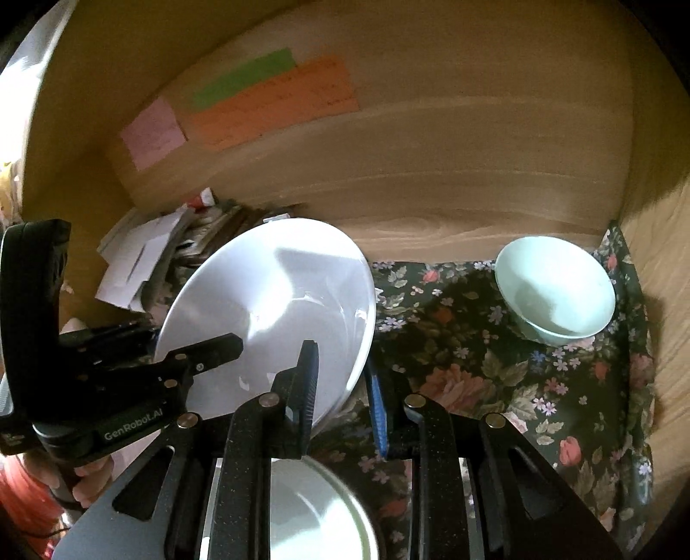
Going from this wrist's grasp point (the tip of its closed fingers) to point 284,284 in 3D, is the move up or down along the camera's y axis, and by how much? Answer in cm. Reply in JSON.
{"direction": "up", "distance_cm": 3.7}

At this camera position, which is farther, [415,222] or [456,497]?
[415,222]

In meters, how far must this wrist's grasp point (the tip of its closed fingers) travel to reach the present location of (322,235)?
0.07

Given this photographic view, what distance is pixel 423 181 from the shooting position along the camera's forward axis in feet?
0.85

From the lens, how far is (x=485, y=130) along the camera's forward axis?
19.4cm

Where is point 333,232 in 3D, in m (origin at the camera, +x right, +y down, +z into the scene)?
(-0.003, -0.029, 0.141)

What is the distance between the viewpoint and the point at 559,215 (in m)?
0.22

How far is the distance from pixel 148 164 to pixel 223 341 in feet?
1.23

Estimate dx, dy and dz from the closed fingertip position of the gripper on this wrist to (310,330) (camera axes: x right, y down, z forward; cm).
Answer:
(-1.9, -0.9, 3.5)

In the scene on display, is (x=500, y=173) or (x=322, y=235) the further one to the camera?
(x=500, y=173)

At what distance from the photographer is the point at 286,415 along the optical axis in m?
0.07

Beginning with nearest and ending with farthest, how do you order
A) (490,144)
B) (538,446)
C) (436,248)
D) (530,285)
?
(538,446) < (490,144) < (530,285) < (436,248)

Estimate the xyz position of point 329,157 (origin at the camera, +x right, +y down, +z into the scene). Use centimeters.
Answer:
(-1.0, -14.1, 26.8)

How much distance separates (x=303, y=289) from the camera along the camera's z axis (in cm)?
17.5

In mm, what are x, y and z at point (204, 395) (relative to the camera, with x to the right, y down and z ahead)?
(-85, 70, 144)

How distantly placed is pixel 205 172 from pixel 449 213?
12.79 inches

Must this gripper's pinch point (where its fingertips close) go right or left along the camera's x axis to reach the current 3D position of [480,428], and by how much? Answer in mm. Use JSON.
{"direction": "right", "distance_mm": 41}

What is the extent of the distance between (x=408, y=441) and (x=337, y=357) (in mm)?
84

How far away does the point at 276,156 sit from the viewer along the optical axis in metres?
0.28

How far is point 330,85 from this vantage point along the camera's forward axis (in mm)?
205

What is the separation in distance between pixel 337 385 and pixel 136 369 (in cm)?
10.8

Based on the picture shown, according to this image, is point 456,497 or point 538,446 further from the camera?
point 538,446

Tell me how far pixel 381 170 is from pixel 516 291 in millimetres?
198

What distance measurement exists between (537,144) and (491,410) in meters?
0.25

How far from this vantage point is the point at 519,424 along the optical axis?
16.1 centimetres

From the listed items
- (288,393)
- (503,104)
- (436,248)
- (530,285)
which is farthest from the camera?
(436,248)

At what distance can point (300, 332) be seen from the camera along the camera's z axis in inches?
6.57
